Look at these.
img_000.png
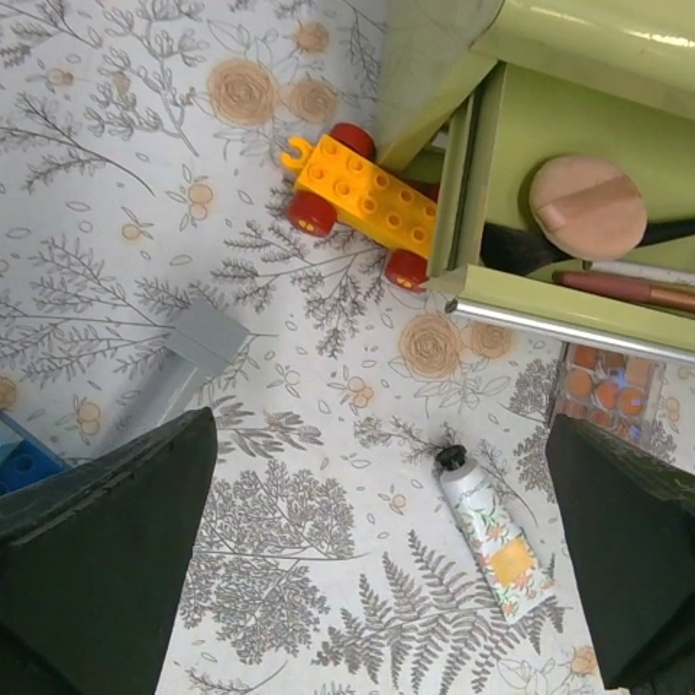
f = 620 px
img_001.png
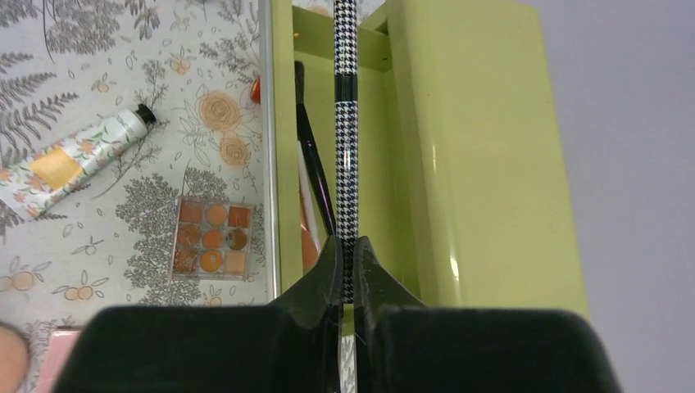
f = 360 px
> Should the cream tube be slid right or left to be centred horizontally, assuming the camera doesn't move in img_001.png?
right
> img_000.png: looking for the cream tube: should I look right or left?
right
